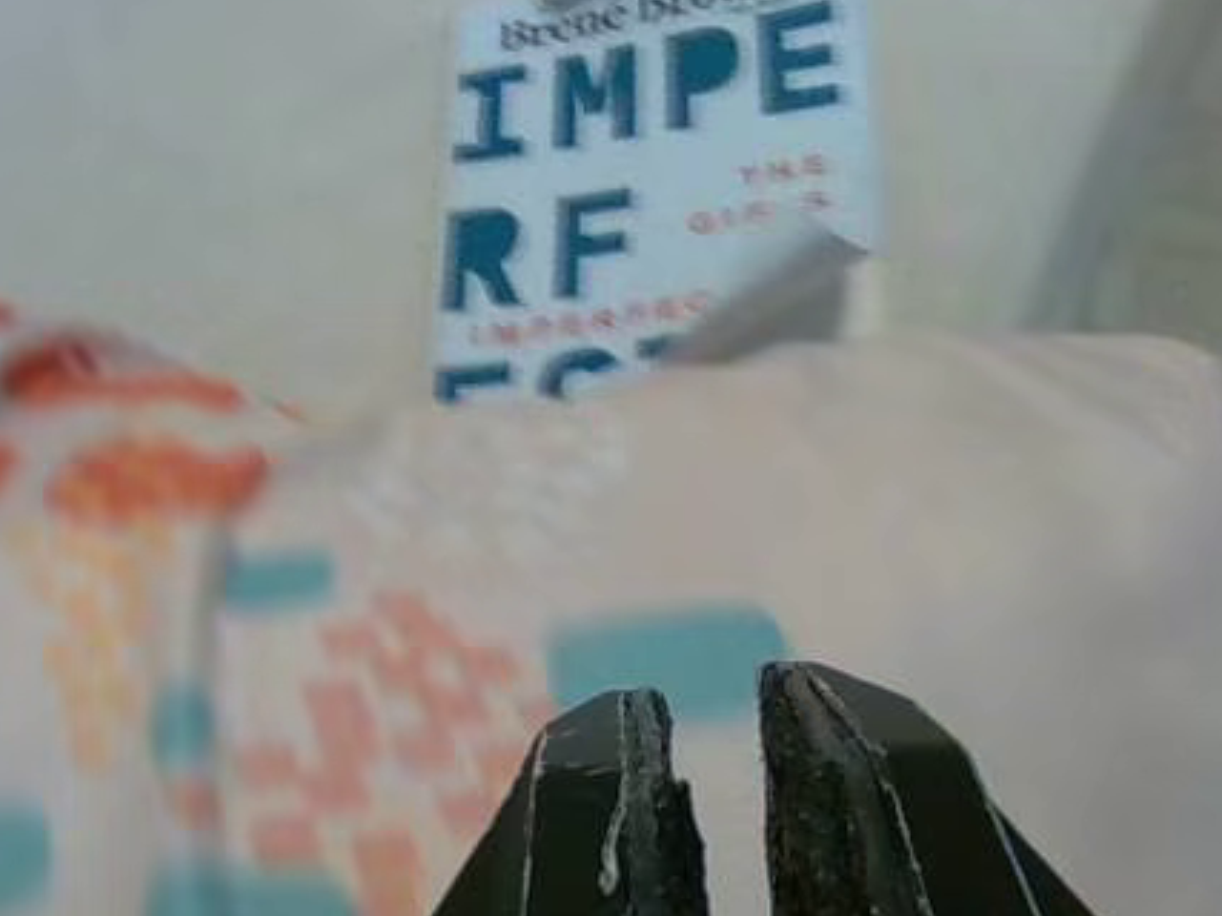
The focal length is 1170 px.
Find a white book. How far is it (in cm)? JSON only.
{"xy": [651, 156], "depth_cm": 36.0}
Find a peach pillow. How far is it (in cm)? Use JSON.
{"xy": [339, 863], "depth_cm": 16.5}
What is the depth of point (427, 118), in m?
0.391
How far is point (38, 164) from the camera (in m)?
0.407
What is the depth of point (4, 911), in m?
0.155
